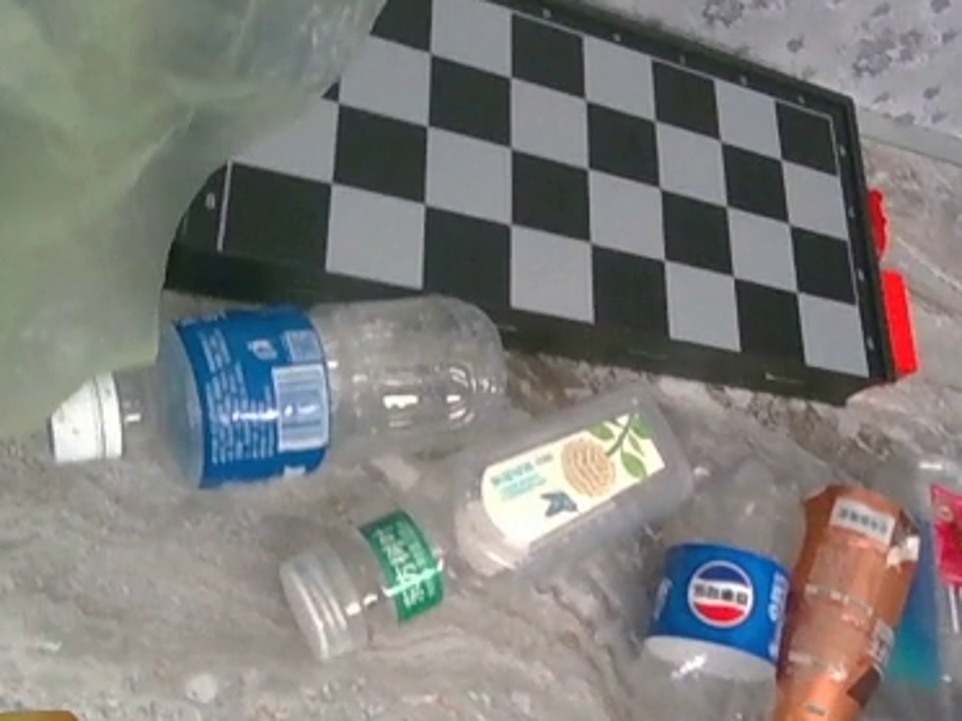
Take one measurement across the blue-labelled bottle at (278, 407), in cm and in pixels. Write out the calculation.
Actual size ≈ 5.9 cm
Opposite edges: (265, 311), (288, 475)
Apparent size = √((288 - 265)² + (475 - 311)²) = 166 px
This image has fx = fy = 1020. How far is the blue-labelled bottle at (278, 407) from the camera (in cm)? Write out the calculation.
Distance = focal length · actual size / apparent size = 1020 · 5.9 / 166 = 36.3 cm
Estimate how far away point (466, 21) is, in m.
0.476
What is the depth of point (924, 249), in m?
0.643
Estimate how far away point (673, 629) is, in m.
0.415
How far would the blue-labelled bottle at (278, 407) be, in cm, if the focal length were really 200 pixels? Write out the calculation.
Distance = focal length · actual size / apparent size = 200 · 5.9 / 166 = 7.1 cm
